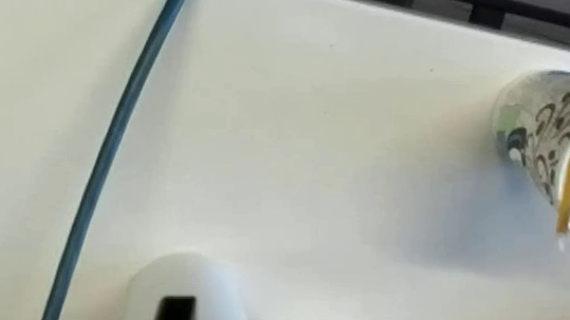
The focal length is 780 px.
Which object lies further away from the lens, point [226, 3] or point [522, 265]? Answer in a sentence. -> Point [522, 265] is more distant.
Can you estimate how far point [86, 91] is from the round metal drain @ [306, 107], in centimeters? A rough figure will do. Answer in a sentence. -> I can't tell, because I don't see any round metal drain.
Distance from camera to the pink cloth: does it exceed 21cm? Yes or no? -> There isn't a pink cloth in this view.
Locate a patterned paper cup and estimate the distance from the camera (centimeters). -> [556, 126], 40cm
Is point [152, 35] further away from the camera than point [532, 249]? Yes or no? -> no
